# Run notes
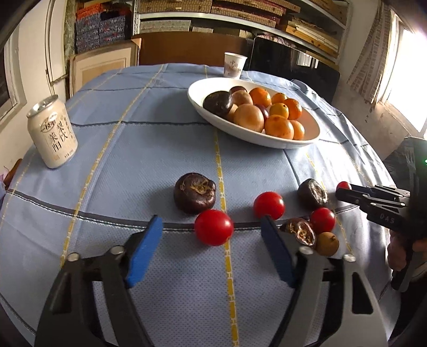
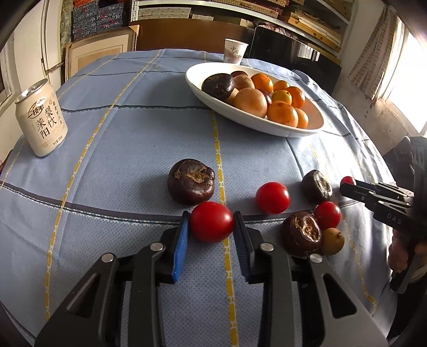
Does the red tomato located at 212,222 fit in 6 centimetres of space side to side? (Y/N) Y
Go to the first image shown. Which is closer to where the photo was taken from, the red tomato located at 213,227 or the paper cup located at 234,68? the red tomato
